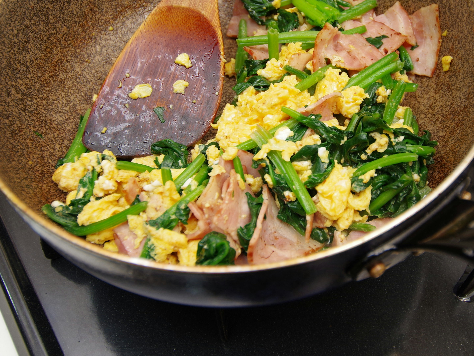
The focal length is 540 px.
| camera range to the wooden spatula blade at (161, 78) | 0.319 m |
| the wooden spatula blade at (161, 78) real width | 0.065 m |
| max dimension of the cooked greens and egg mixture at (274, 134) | 0.210 m |
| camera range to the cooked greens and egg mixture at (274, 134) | 0.285 m |
